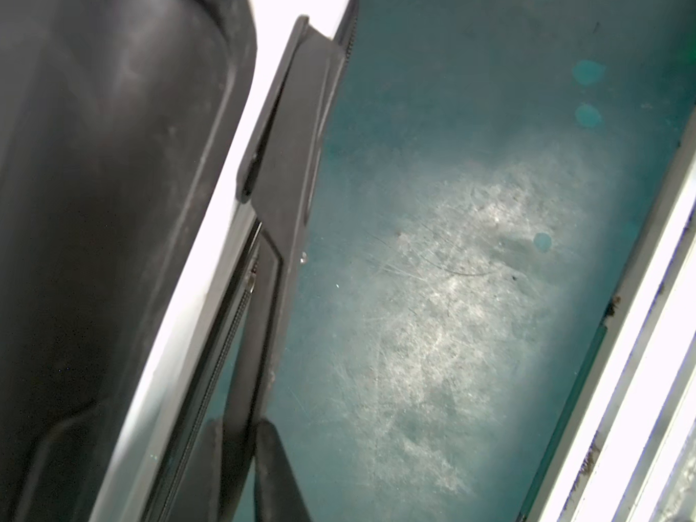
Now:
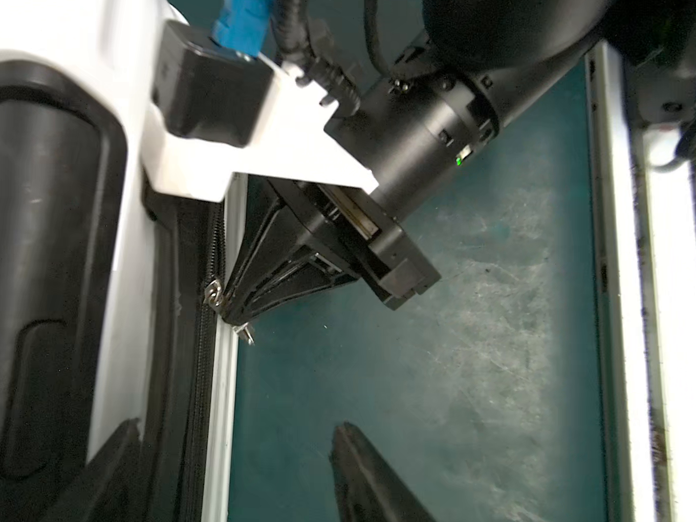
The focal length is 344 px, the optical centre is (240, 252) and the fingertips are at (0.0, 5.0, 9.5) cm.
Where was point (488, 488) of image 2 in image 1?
[439, 461]
